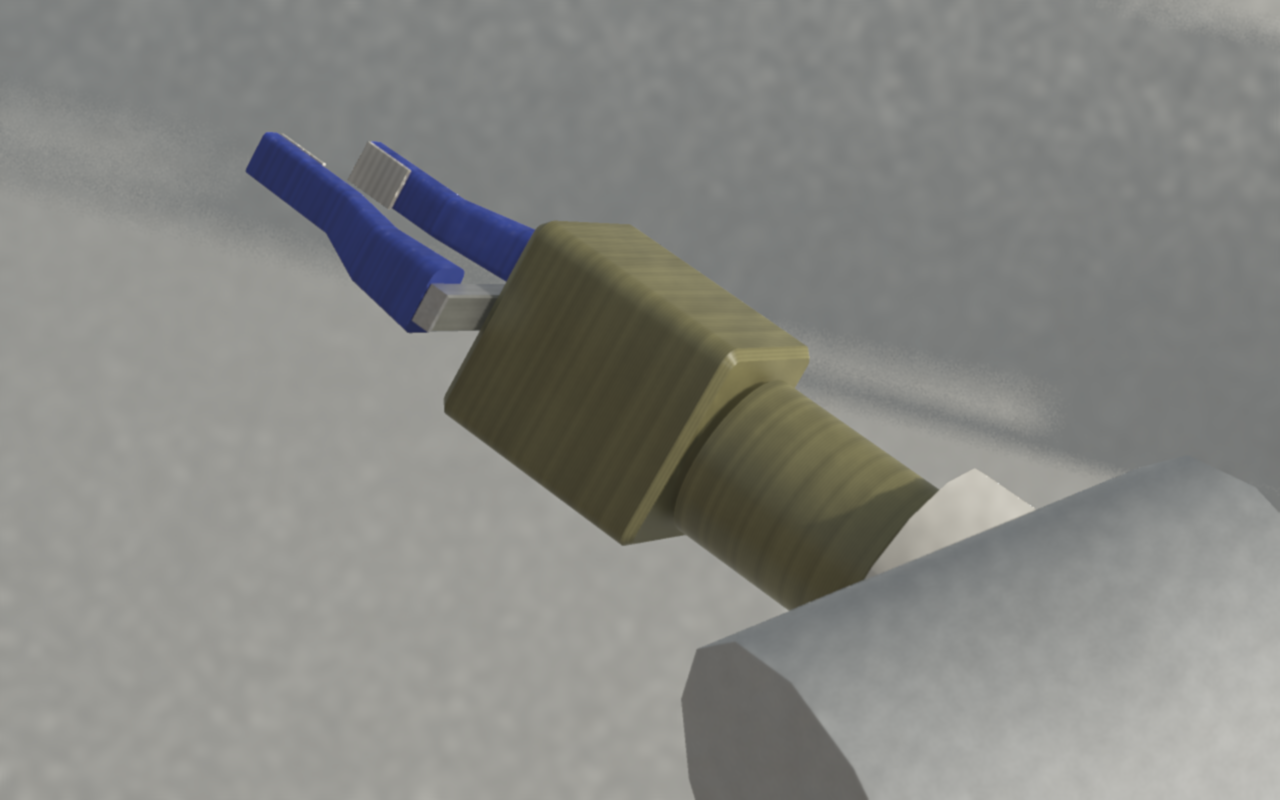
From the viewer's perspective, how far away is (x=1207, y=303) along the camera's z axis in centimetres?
115.7

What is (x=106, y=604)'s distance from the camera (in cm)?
103.2

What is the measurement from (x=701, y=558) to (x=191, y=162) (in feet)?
1.013

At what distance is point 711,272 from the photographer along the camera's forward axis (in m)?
1.165

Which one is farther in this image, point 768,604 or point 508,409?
point 768,604

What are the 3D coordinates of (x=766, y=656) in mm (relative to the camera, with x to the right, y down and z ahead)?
(20, 40, 436)

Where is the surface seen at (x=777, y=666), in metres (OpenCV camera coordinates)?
(0.021, 0.041, 0.433)

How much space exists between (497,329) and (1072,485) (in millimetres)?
461

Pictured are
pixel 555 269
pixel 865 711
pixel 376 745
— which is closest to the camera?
pixel 865 711

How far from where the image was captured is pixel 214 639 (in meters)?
1.022

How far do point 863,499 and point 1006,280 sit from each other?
53.9cm

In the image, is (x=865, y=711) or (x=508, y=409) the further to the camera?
(x=508, y=409)

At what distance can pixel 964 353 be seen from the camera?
3.719ft

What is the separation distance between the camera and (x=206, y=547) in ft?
3.455

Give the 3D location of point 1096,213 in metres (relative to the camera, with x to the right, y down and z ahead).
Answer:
(0.193, -0.079, 1.195)

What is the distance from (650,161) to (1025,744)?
80.6cm

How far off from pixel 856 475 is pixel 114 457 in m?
0.508

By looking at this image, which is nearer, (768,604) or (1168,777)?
(1168,777)

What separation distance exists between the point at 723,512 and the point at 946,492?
0.174ft

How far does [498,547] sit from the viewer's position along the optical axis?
3.464ft

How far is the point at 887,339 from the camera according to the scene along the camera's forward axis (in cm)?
113.9

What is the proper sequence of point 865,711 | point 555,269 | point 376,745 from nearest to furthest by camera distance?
point 865,711 → point 555,269 → point 376,745

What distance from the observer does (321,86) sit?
1.245 meters
